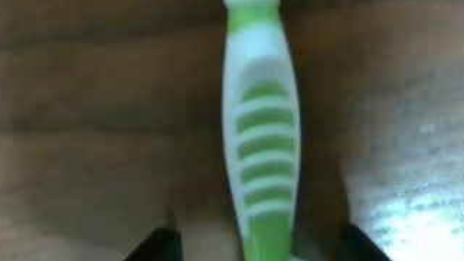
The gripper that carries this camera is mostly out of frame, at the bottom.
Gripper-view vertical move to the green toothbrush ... up
